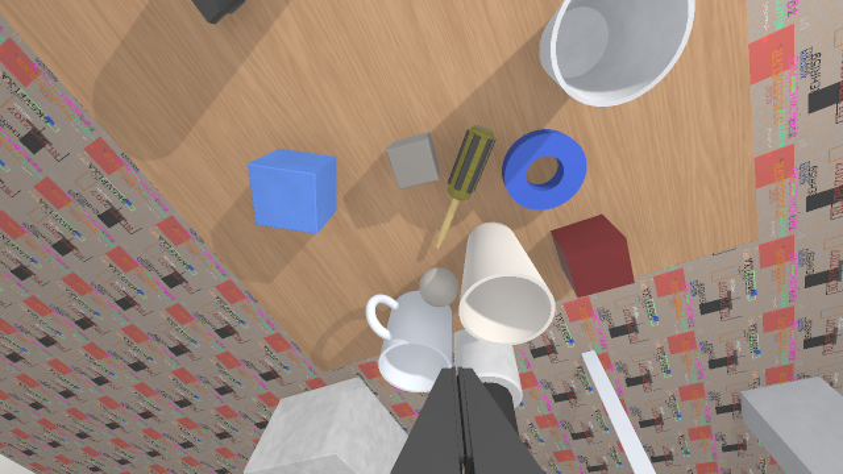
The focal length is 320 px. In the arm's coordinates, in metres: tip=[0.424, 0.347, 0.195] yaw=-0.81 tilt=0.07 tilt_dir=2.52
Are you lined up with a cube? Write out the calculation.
Cube: pixel (414, 161)
Spot straight below the gripper: (453, 184)
Offset right in the image ≈ -0.034 m
Offset up in the image ≈ 0.024 m
Image right, in the arm's axes = (cos(yaw), sin(yaw)) = (cos(-0.81), sin(-0.81)) = (0.689, -0.724)
Image up, in the arm's axes = (-sin(yaw), cos(yaw)) = (0.724, 0.689)
Move = offset right * image right + offset up * image up = -0.034 * (0.689, -0.724) + 0.024 * (0.724, 0.689) = (-0.006, 0.041) m
New position = tip + move = (0.424, 0.347) + (-0.006, 0.041) = (0.418, 0.388) m
Distance to move = sqrt((-0.006)^2 + 0.041^2) = 0.041 m
Lined up (within 0.02 m)? 0.041 >= 0.02, so no
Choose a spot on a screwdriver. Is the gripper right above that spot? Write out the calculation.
Screwdriver: pixel (466, 171)
Spot straight below the gripper: (453, 184)
Offset right in the image ≈ 0.011 m
Offset up in the image ≈ 0.013 m
Image right, in the arm's axes = (cos(yaw), sin(yaw)) = (cos(-0.81), sin(-0.81)) = (0.689, -0.724)
Image up, in the arm's axes = (-sin(yaw), cos(yaw)) = (0.724, 0.689)
Move = offset right * image right + offset up * image up = 0.011 * (0.689, -0.724) + 0.013 * (0.724, 0.689) = (0.017, 0.001) m
New position = tip + move = (0.424, 0.347) + (0.017, 0.001) = (0.441, 0.348) m
Distance to move = sqrt(0.017^2 + 0.001^2) = 0.017 m
Lined up (within 0.02 m)? 0.017 < 0.02, so yes
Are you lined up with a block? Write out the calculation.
Block: pixel (294, 190)
Spot straight below the gripper: (453, 184)
Offset right in the image ≈ -0.134 m
Offset up in the image ≈ 0.003 m
Image right, in the arm's axes = (cos(yaw), sin(yaw)) = (cos(-0.81), sin(-0.81)) = (0.689, -0.724)
Image up, in the arm's axes = (-sin(yaw), cos(yaw)) = (0.724, 0.689)
Move = offset right * image right + offset up * image up = -0.134 * (0.689, -0.724) + 0.003 * (0.724, 0.689) = (-0.090, 0.099) m
New position = tip + move = (0.424, 0.347) + (-0.090, 0.099) = (0.334, 0.446) m
Distance to move = sqrt((-0.090)^2 + 0.099^2) = 0.134 m
Lined up (within 0.02 m)? 0.134 >= 0.02, so no
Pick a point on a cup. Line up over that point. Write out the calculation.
Cup: pixel (502, 298)
Spot straight below the gripper: (453, 184)
Offset right in the image ≈ 0.050 m
Offset up in the image ≈ -0.100 m
Image right, in the arm's axes = (cos(yaw), sin(yaw)) = (cos(-0.81), sin(-0.81)) = (0.689, -0.724)
Image up, in the arm's axes = (-sin(yaw), cos(yaw)) = (0.724, 0.689)
Move = offset right * image right + offset up * image up = 0.050 * (0.689, -0.724) + (-0.100) * (0.724, 0.689) = (-0.038, -0.105) m
New position = tip + move = (0.424, 0.347) + (-0.038, -0.105) = (0.386, 0.242) m
Distance to move = sqrt((-0.038)^2 + (-0.105)^2) = 0.112 m
Already lined up (within 0.02 m)? 0.112 >= 0.02, so no
